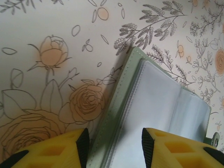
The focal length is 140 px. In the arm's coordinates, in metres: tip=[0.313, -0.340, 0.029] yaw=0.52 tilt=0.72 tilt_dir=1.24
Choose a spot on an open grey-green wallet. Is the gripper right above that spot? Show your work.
Open grey-green wallet: pixel (158, 115)
Spot straight below the gripper: (107, 129)
Error right in the picture ≈ 0.053 m
Error up in the picture ≈ 0.004 m
Picture right, in the arm's axes = (cos(yaw), sin(yaw)) = (cos(0.52), sin(0.52)) = (0.868, 0.497)
Picture up, in the arm's axes = (-sin(yaw), cos(yaw)) = (-0.497, 0.868)
Move = error right × picture right + error up × picture up = 0.053 × (0.868, 0.497) + 0.004 × (-0.497, 0.868) = (0.044, 0.030) m
Target = tip + move = (0.313, -0.340) + (0.044, 0.030) = (0.357, -0.310) m
Length of the move = √(0.044² + 0.030²) = 0.053 m
Lined up (within 0.02 m)? 0.053 ≥ 0.02, so no
